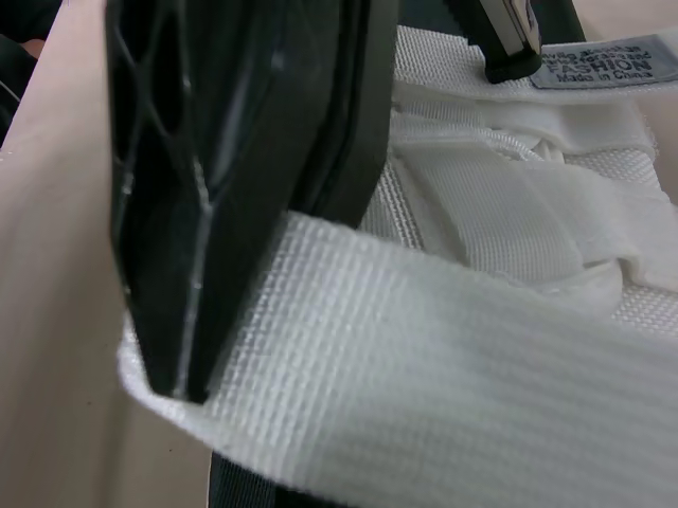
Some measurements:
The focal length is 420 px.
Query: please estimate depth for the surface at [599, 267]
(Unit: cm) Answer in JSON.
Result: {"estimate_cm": 7.9}
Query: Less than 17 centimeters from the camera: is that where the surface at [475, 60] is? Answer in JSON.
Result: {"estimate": true}
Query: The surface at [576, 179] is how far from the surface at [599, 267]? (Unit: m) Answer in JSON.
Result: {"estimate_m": 0.025}
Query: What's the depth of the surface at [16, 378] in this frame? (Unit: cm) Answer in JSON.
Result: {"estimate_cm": 14.0}
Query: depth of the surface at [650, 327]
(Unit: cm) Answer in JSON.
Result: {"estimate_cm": 7.9}
